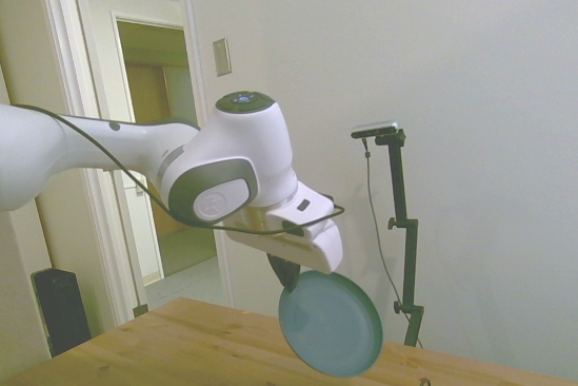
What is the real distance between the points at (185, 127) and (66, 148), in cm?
14.8
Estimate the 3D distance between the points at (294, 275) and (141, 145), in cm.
30.9
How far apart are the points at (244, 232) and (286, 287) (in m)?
0.127
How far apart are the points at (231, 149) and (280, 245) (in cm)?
19.1
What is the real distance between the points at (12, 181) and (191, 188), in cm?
17.4
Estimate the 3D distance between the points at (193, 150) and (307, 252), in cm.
21.9
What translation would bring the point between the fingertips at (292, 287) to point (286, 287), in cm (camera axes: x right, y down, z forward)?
-1.0, -0.1, -1.2
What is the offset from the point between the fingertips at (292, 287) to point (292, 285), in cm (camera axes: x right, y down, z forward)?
-0.3, -0.6, -2.8
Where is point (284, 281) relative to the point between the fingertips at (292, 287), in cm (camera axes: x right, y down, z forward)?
-1.5, -1.3, -2.3
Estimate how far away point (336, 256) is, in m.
0.567
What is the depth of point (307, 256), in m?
0.588
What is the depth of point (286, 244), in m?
0.598
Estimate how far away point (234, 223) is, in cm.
65.0
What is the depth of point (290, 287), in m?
0.693
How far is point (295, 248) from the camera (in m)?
0.593
